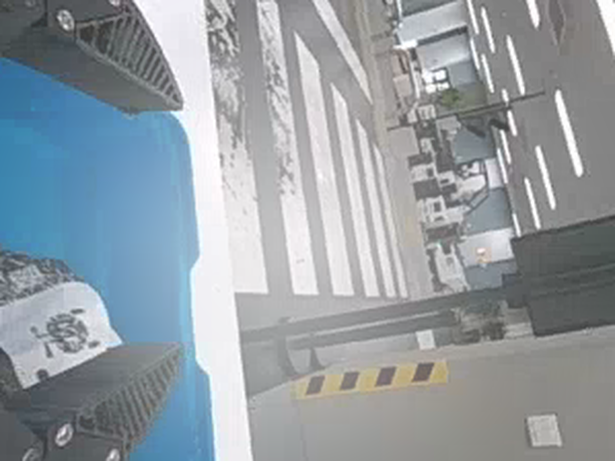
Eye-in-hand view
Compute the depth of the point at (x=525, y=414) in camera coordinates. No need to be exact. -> 1.9 meters
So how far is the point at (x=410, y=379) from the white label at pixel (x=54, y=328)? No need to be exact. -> 2.1 meters
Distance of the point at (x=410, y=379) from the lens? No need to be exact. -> 2.2 meters
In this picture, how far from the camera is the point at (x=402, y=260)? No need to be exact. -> 6.6 meters
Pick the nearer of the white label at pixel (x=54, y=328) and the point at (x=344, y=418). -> the white label at pixel (x=54, y=328)
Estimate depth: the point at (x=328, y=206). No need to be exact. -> 3.6 meters
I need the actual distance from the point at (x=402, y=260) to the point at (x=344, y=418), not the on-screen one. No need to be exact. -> 4.5 meters
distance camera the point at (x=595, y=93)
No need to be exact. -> 4.6 meters
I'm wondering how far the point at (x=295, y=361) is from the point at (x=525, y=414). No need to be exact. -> 1.2 meters
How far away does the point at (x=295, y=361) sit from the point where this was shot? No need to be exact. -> 2.4 meters
